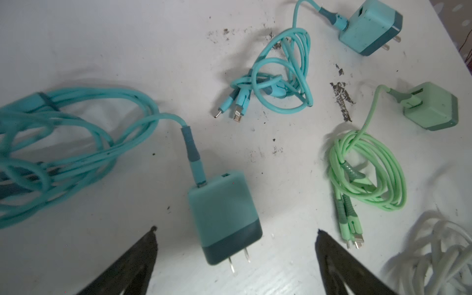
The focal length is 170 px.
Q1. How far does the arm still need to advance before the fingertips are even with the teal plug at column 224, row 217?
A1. 12 millimetres forward.

